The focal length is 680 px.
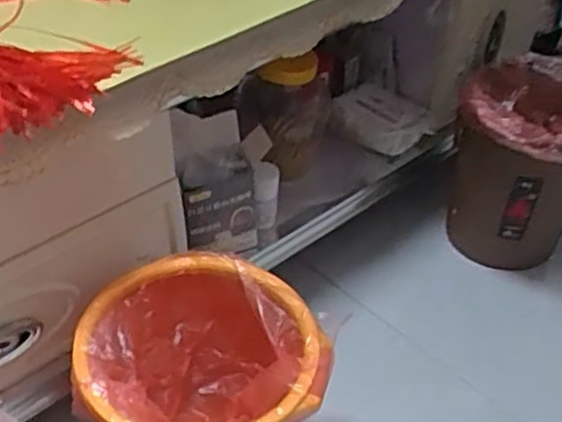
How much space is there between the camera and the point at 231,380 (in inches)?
33.00

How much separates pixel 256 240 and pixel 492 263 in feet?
1.567

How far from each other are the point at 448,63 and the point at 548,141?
31.9cm

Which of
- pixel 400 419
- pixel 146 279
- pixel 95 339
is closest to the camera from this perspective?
pixel 95 339

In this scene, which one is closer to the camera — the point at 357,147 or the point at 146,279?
the point at 146,279

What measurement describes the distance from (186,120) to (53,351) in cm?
37.5

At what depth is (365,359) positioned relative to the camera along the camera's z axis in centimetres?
109.4

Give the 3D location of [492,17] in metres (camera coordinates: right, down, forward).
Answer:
(0.348, -0.318, 1.230)

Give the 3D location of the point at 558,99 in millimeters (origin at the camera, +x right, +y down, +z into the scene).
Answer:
(475, -188, 1270)

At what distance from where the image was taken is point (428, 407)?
41.85 inches

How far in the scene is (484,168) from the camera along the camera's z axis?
1261 millimetres

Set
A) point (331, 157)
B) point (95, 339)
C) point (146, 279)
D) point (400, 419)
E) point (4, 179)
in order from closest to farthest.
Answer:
point (4, 179), point (95, 339), point (146, 279), point (400, 419), point (331, 157)

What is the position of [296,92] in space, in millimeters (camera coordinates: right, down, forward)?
(22, -185, 1122)

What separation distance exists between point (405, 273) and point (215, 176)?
1.428 ft

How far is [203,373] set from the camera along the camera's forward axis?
83.3 centimetres

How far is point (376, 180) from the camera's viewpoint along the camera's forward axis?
4.007 feet

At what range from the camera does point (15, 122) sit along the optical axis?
604 mm

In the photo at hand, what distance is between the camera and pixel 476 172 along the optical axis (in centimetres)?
126.6

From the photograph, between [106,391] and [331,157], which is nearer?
[106,391]

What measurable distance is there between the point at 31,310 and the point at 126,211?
0.161m

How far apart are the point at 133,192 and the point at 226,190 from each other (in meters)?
0.200

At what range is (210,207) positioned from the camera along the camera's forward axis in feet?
3.095

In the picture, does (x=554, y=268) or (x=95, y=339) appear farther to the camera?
(x=554, y=268)
